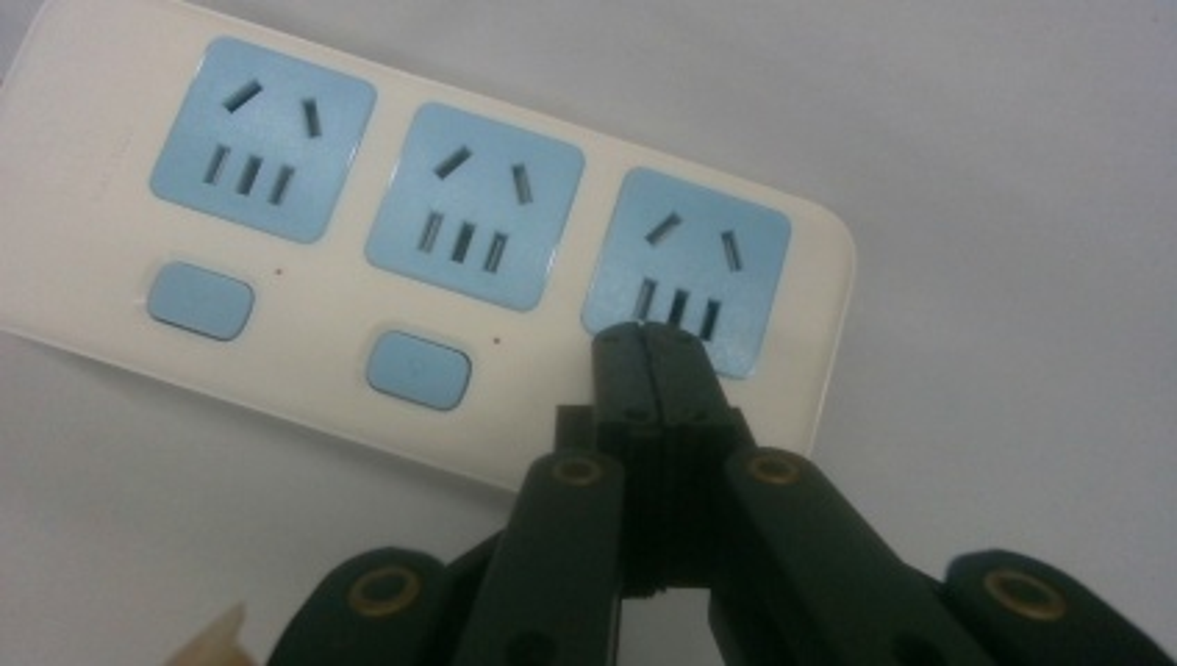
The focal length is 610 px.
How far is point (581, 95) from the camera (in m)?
0.15
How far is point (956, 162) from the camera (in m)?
0.15
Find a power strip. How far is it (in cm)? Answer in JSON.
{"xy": [312, 234], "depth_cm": 11.1}
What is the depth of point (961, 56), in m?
0.16
